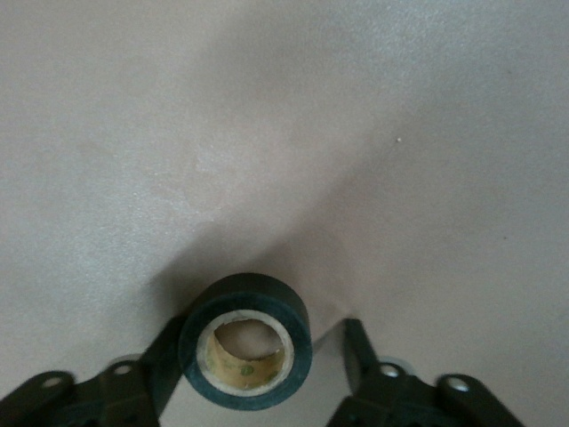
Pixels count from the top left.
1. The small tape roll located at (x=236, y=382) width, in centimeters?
4.9
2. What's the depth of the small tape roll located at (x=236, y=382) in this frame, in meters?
0.136
